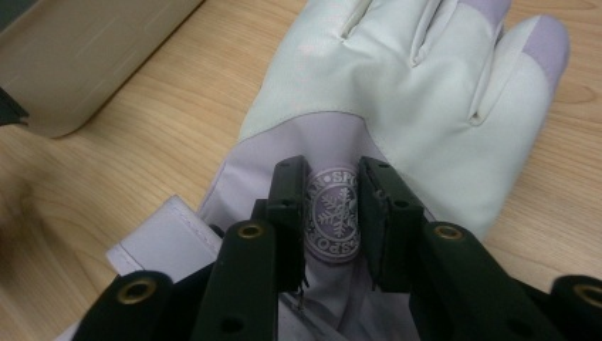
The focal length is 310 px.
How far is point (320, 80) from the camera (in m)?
0.113
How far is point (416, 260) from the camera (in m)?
0.070
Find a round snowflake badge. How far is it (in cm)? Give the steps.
Pixel: (331, 228)
Edge pixels: (332, 169), (332, 260)
Size in the image = 260 - 169 = 91 px
Actual size ≈ 2.8 cm
Distance = focal length · actual size / size in the image = 310 · 2.8 / 91 = 9.5 cm
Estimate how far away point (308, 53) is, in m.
0.121
